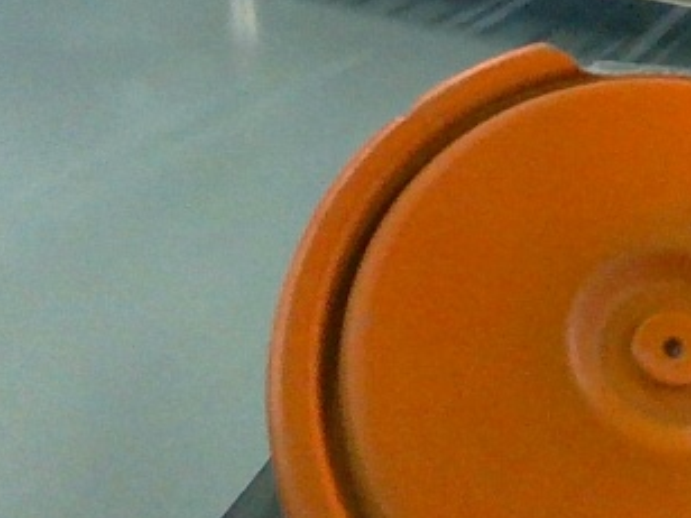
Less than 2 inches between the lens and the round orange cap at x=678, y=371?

nope

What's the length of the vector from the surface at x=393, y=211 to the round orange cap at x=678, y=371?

About 1.0 inches, straight-line.

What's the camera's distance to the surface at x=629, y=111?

Approximately 2.6 inches.

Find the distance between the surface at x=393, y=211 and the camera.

Roughly 2.7 inches.

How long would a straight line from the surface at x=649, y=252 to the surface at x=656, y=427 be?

About 0.5 inches, straight-line.

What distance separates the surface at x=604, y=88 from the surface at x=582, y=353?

roughly 0.8 inches

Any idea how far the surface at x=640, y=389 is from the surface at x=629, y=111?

Close to 0.9 inches.

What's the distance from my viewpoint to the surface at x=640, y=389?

The depth is 2.8 inches.

